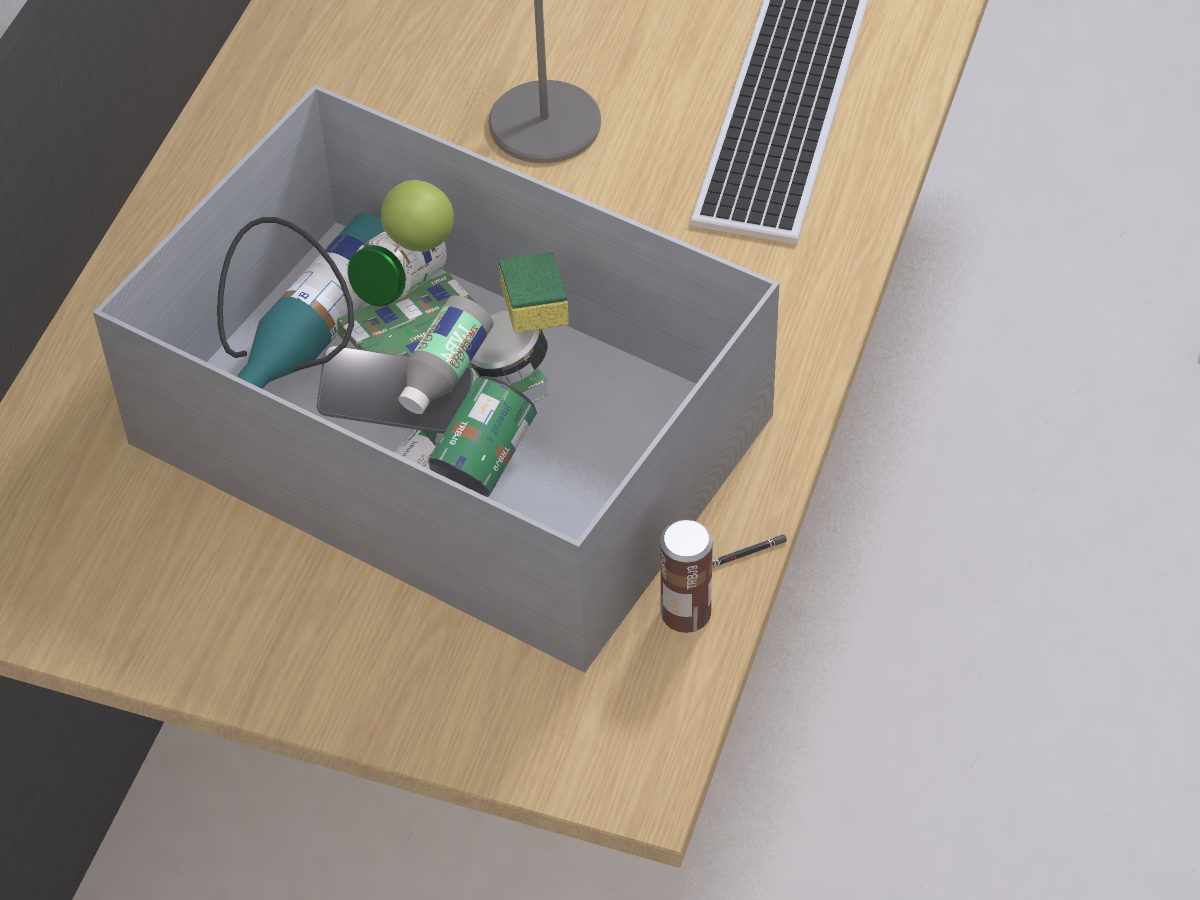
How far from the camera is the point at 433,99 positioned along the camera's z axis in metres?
3.15

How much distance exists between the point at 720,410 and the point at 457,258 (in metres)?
0.45

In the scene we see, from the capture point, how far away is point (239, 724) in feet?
8.46

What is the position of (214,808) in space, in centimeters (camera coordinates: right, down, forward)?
(-53.6, 49.9, 350.2)

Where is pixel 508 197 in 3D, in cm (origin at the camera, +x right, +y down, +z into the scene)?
(-10.1, -28.0, 279.1)

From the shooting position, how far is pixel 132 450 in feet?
9.21

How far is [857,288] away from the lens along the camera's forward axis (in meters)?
2.93

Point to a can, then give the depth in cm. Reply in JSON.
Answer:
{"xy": [483, 435], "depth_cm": 260.6}

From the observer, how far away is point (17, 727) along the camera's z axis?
3111 mm

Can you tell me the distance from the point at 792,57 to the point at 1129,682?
3.504ft

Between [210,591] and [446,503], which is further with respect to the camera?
[210,591]

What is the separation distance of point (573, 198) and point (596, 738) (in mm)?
591

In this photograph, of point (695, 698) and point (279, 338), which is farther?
point (279, 338)

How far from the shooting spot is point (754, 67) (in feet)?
10.32

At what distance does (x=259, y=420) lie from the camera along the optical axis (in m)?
2.61

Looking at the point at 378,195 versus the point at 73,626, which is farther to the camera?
the point at 378,195

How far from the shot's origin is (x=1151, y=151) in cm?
426.2

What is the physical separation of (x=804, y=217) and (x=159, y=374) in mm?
808
